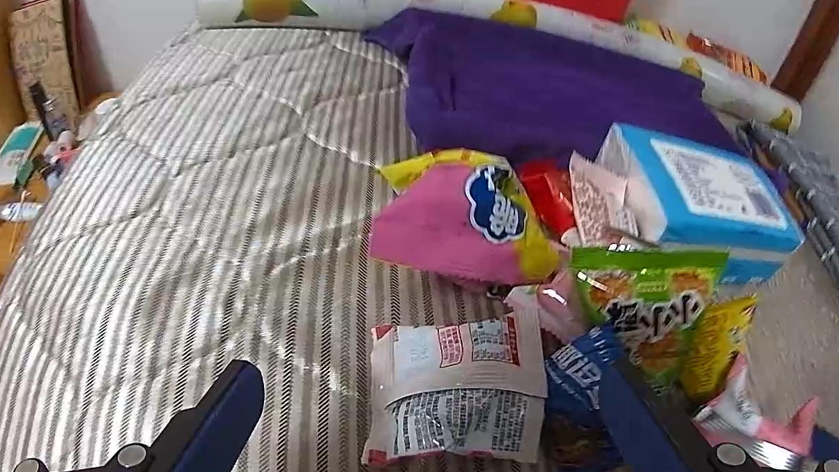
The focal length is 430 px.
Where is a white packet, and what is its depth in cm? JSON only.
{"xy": [461, 396], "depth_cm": 15.2}
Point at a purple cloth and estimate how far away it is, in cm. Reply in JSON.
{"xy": [531, 89], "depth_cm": 37.0}
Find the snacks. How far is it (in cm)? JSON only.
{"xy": [552, 291], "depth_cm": 18.9}
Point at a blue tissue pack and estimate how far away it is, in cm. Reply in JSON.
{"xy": [712, 194], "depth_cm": 22.4}
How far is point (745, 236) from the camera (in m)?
0.22
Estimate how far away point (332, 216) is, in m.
0.23
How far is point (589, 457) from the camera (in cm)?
15.7
